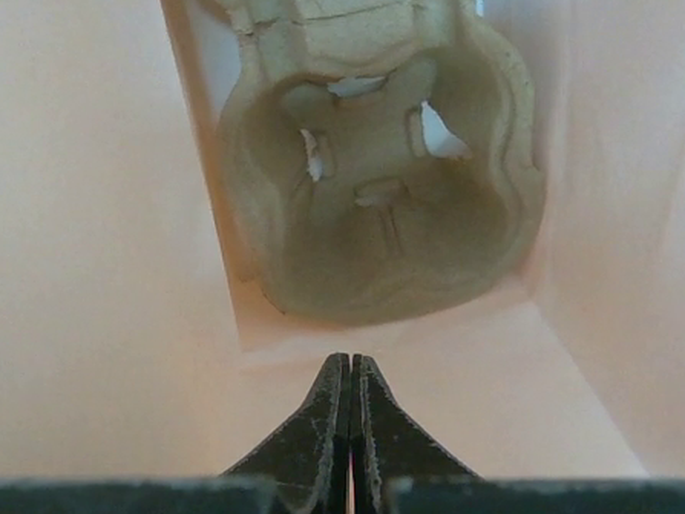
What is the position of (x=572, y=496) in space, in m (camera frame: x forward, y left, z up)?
(0.033, -0.013, -0.014)

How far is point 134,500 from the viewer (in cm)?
3.4

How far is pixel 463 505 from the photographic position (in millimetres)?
33

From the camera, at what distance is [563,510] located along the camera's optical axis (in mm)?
32

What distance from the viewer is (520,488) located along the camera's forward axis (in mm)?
33

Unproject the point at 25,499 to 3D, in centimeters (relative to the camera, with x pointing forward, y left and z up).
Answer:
(3.4, 1.8, -1.4)

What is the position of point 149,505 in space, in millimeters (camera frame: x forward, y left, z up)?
(33, 11, -14)

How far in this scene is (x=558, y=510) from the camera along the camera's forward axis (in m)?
0.032

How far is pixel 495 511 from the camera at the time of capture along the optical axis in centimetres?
3.2

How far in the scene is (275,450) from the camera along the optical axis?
0.087m

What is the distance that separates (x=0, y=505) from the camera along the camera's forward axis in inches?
1.31

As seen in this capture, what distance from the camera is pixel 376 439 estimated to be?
0.090 metres
